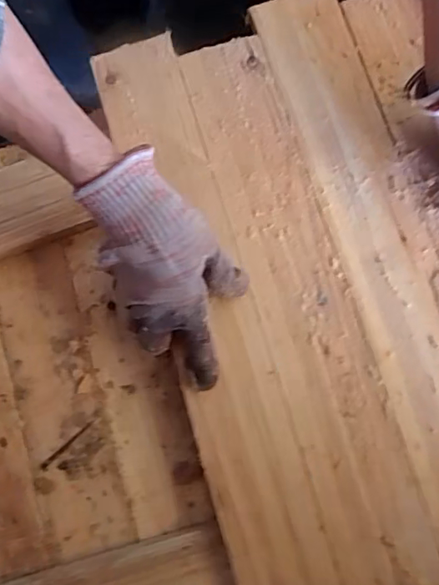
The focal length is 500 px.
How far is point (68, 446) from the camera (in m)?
0.42
